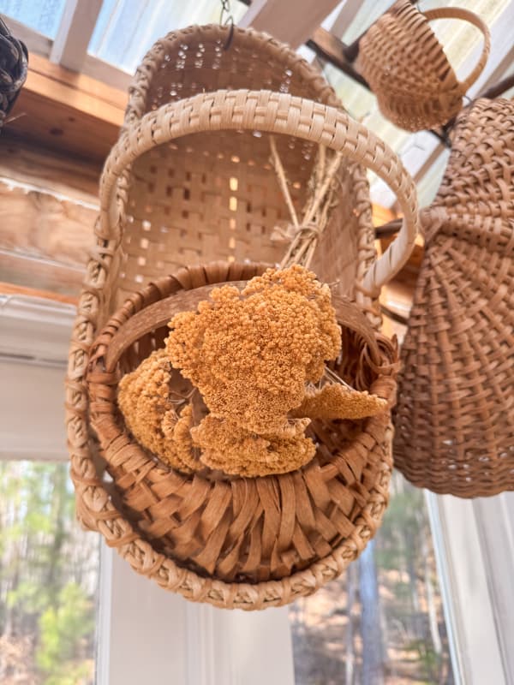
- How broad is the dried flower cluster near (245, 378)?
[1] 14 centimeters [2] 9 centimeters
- [1] 14 centimeters
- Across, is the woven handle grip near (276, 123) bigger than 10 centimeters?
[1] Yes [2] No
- [1] Yes
